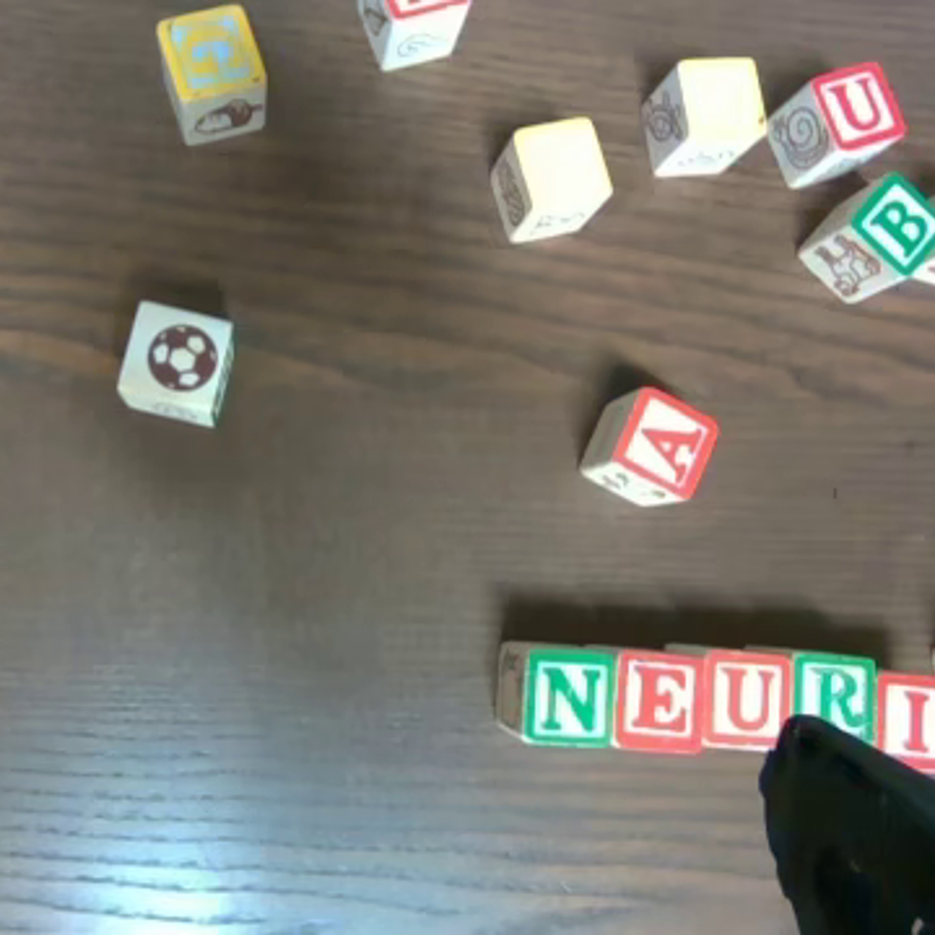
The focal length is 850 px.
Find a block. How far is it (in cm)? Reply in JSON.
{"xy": [206, 42], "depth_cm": 27.8}
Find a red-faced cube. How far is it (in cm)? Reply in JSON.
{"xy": [658, 437], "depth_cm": 27.9}
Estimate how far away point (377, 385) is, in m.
0.301
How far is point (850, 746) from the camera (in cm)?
8.3
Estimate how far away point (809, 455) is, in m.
0.318
